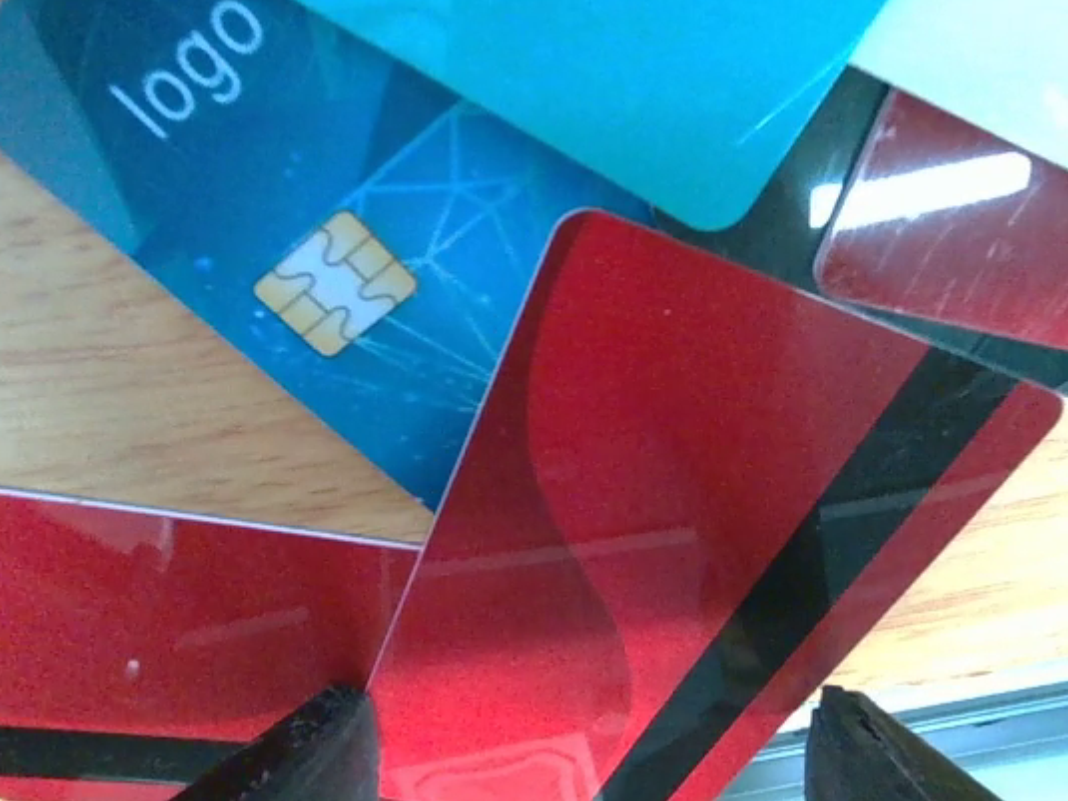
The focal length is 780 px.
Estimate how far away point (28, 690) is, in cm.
8.9
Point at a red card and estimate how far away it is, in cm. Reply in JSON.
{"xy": [959, 230], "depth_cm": 6.3}
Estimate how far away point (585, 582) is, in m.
0.09
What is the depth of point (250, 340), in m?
0.07
